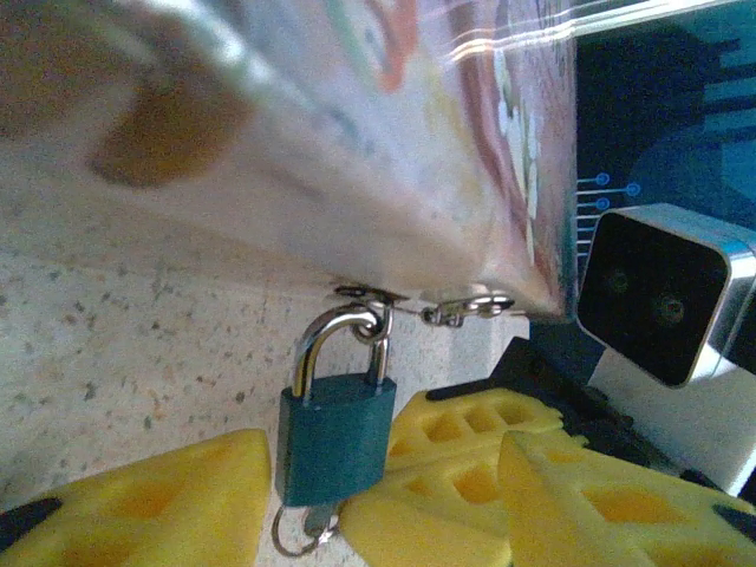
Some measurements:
Needed: the hand-frame displacement taking the fingertips to the key seen at [314, 522]. Use inches. Don't use digits. Answer: One inch left; one inch down; zero inches forward.
Checking: how far is the padlock seen at [337, 440] from my camera right now, in inches? Don't use digits. Answer: Four inches.
